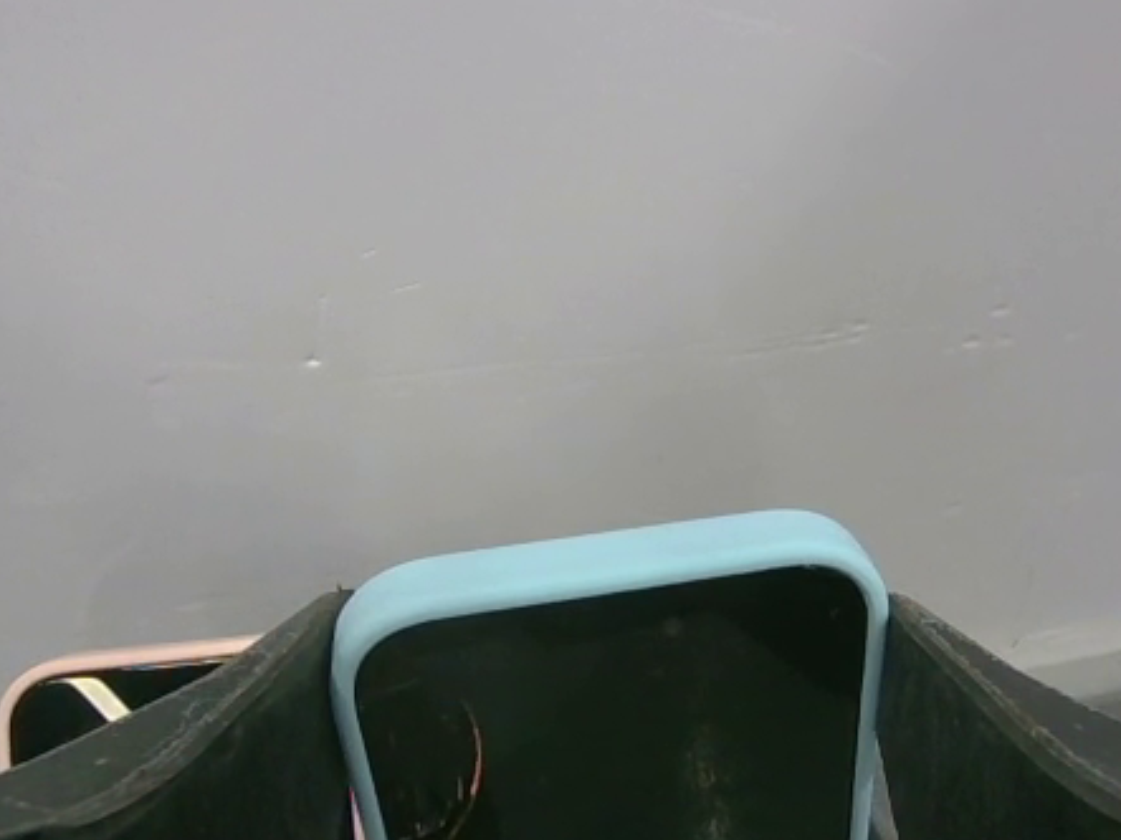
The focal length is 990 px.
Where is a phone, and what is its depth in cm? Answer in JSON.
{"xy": [606, 737], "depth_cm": 13.4}
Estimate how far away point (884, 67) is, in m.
0.285
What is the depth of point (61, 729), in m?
0.209
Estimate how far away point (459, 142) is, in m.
0.267
